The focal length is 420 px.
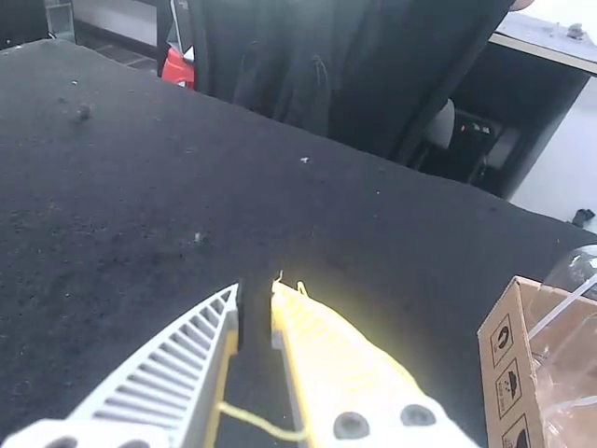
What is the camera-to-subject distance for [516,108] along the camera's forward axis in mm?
1297

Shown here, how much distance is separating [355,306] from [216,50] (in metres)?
0.529

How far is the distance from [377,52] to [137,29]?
83.55 inches

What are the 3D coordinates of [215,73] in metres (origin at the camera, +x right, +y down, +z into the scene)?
(-0.120, -0.245, 0.715)

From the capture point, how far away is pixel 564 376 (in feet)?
0.905

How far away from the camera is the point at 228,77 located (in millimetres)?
700

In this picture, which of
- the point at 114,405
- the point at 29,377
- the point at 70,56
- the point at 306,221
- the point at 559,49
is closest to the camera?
the point at 114,405

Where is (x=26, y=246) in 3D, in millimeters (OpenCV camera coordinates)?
(-188, 20, 306)

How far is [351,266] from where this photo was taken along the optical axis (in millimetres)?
354

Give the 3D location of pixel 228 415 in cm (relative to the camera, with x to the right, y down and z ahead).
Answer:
(-3.3, 11.1, 24.0)

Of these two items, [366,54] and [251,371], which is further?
[366,54]

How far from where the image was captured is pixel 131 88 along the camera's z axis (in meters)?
0.532

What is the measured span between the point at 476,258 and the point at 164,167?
0.307m

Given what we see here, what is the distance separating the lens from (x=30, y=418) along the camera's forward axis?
22.0 centimetres

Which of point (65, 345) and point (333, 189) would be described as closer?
point (65, 345)

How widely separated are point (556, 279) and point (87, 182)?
364 millimetres

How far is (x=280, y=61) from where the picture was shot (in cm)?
61.3

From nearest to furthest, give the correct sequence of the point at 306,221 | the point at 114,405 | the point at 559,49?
1. the point at 114,405
2. the point at 306,221
3. the point at 559,49

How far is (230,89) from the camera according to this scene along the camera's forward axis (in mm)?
710

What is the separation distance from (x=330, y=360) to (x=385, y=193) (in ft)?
1.234

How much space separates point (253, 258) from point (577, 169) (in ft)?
5.202

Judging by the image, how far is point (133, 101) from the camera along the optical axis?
50.7cm

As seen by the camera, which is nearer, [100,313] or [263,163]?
[100,313]
